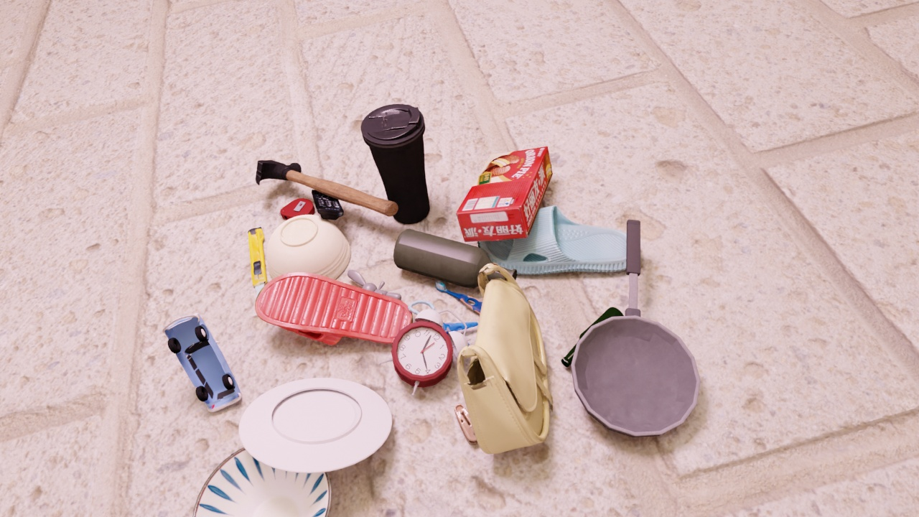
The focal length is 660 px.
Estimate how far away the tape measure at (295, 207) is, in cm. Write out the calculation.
Edges: (280, 212), (313, 204)
Physical span across the line of sight ≈ 6.6 cm
Span in pixels = √((313 - 280)² + (212 - 204)²) = 34 px
Depth = focal length × physical span / span in pixels = 660 × 6.6 / 34 = 128.1 cm
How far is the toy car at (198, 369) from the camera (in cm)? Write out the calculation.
Edges: (177, 319), (227, 406)
Physical span across the line of sight ≈ 15.1 cm
Span in pixels = √((227 - 177)² + (406 - 319)²) = 100 px
Depth = focal length × physical span / span in pixels = 660 × 15.1 / 100 = 99.7 cm
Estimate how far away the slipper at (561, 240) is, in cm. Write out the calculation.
Edges: (479, 242), (625, 237)
Physical span across the line of sight ≈ 24.8 cm
Span in pixels = √((625 - 479)² + (242 - 237)²) = 146 px
Depth = focal length × physical span / span in pixels = 660 × 24.8 / 146 = 112.1 cm
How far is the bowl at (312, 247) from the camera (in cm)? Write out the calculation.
Edges: (264, 247), (350, 247)
Physical span across the line of sight ≈ 15.2 cm
Span in pixels = 350 - 264 = 86 px
Depth = focal length × physical span / span in pixels = 660 × 15.2 / 86 = 116.7 cm
